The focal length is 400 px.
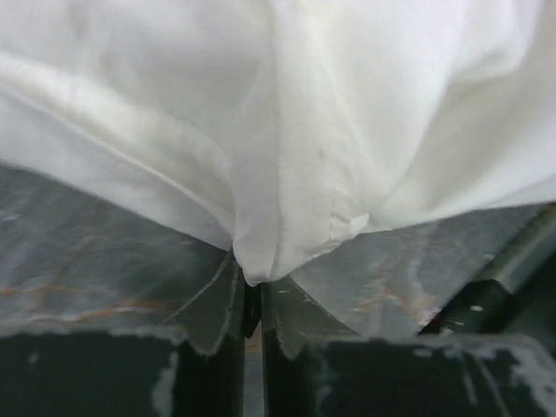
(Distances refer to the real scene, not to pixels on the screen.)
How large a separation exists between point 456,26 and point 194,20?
9.4 cm

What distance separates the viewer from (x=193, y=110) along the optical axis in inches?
5.72

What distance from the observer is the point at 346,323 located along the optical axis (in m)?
0.16

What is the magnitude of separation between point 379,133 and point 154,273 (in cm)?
9.5

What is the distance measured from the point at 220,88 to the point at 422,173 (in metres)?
0.09

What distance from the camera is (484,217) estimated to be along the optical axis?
18.4 cm

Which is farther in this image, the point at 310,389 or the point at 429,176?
the point at 429,176

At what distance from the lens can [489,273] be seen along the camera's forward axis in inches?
7.06

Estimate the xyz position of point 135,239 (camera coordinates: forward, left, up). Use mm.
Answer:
(146, 53, -11)

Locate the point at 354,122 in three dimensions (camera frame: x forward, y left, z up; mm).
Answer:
(141, -26, 30)

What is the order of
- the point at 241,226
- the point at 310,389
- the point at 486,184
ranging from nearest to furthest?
1. the point at 310,389
2. the point at 241,226
3. the point at 486,184

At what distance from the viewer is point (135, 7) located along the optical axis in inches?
5.46

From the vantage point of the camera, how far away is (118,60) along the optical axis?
0.14 metres

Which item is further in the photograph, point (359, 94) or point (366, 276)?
point (366, 276)

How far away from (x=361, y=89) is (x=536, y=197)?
107mm

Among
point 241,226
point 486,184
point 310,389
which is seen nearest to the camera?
point 310,389

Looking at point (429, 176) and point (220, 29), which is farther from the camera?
point (429, 176)

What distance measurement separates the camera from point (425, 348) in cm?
3.3

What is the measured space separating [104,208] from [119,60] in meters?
0.05

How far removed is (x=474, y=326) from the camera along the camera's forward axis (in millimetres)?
170

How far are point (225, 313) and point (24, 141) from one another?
0.11 meters

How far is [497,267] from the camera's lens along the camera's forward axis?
181mm

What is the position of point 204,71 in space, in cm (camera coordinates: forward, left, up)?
(14.2, 2.6, 4.8)
